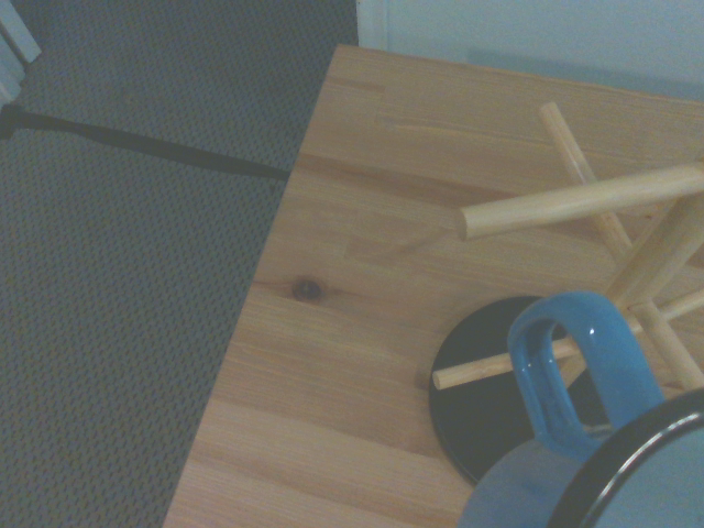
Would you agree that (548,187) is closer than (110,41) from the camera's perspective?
Yes

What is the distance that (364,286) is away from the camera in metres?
0.541

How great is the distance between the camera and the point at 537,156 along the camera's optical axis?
58.5 cm

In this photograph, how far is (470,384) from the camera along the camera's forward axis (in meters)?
0.485

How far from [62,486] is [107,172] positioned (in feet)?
2.337

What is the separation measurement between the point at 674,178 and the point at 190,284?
1301 millimetres

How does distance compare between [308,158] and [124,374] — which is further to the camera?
[124,374]

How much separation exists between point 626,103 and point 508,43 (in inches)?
17.33

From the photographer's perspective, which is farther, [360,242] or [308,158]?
[308,158]

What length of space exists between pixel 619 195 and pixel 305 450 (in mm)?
346

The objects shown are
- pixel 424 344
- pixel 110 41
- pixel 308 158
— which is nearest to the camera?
pixel 424 344

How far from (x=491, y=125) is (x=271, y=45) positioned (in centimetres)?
124.5

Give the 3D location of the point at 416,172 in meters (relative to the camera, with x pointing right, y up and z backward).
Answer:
(0.060, 0.088, -0.586)

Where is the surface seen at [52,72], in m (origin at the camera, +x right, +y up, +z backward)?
(-0.762, 0.515, -1.727)

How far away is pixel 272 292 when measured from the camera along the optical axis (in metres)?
0.544

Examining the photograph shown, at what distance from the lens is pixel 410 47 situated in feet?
3.484

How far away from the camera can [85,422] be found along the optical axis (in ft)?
4.292

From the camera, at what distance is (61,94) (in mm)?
1690

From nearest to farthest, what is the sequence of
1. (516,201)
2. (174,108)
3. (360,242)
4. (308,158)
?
(516,201) → (360,242) → (308,158) → (174,108)

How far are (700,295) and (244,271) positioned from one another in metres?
1.143

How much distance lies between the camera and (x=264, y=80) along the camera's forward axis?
1.668m

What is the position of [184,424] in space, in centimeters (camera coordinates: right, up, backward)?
(-31.9, -29.5, -129.5)

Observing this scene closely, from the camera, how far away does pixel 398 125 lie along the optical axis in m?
0.610
